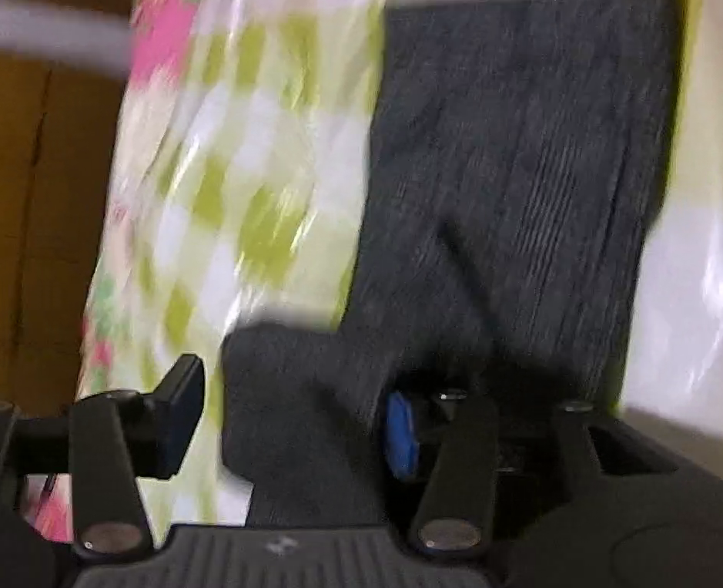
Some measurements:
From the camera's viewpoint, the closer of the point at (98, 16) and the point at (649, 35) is the point at (649, 35).
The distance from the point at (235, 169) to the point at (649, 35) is thirty-two centimetres.
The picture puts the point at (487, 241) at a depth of eighteen centimetres.
